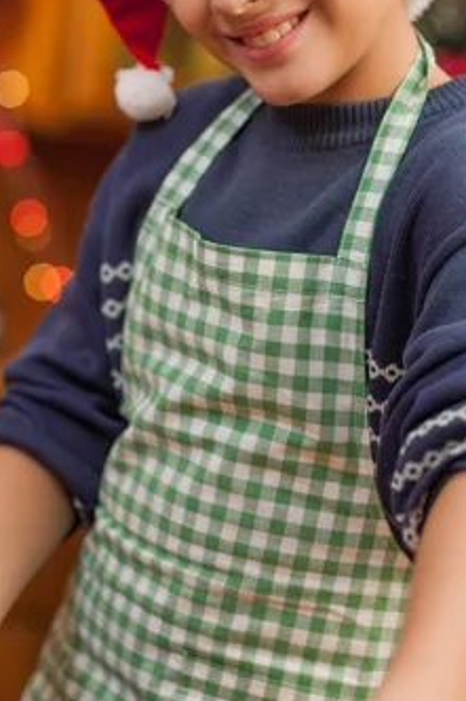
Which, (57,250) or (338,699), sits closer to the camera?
(338,699)

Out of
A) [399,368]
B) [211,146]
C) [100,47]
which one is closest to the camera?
[399,368]

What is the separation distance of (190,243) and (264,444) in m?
0.15

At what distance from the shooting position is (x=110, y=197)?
1.31 m

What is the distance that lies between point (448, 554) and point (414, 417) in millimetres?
90

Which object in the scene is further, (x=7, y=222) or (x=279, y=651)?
(x=7, y=222)

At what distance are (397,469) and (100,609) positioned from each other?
0.37 meters

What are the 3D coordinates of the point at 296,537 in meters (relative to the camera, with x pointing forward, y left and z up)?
(1.10, -0.04, -0.11)

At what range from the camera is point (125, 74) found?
1321mm

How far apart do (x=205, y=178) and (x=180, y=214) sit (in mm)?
30

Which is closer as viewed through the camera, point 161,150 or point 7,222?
point 161,150

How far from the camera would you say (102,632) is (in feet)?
3.95

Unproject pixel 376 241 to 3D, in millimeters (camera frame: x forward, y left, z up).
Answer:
(1066, -81, 62)

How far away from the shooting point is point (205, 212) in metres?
1.21

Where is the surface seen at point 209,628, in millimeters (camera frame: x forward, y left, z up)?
(1129, 14, -166)

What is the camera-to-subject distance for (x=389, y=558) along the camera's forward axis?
111 cm

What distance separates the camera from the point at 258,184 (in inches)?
46.4

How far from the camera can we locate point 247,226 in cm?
116

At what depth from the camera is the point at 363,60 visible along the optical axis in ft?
3.68

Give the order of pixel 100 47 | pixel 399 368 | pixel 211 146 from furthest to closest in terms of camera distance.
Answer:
pixel 100 47 → pixel 211 146 → pixel 399 368

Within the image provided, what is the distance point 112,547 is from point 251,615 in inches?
5.0

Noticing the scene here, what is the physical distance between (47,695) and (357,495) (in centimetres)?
31

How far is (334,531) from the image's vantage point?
1097 millimetres
